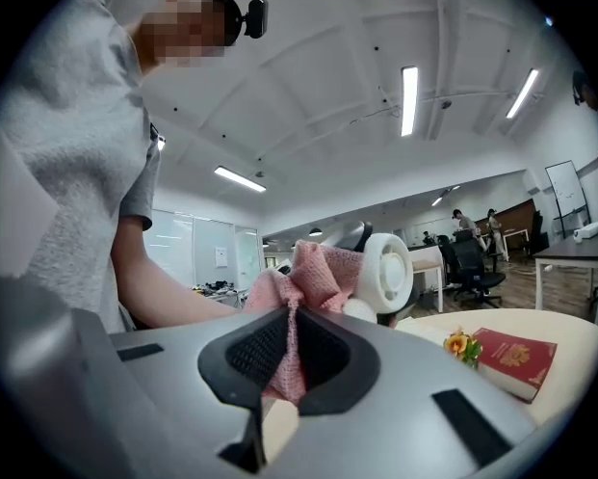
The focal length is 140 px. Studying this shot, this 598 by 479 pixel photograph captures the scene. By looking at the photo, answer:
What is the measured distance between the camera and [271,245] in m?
5.90

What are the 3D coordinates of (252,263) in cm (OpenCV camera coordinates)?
(-134.0, 70.5, 408.2)

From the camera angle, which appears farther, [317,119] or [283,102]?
[317,119]

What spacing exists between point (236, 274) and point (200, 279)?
37.49 inches

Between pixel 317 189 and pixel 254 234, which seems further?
pixel 254 234

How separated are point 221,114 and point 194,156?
1.17 m

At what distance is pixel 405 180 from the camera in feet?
8.84

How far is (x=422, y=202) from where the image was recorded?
4319 millimetres

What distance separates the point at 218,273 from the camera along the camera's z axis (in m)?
3.09

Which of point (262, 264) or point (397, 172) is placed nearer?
point (397, 172)

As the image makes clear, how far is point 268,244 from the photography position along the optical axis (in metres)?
5.77

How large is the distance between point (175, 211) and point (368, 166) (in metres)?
4.48

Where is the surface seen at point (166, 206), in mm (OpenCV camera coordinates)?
(-2734, -653, 2313)

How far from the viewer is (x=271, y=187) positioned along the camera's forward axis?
4265 millimetres

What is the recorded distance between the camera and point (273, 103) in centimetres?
193.3

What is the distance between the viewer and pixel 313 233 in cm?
519.5

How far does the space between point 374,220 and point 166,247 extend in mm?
6186
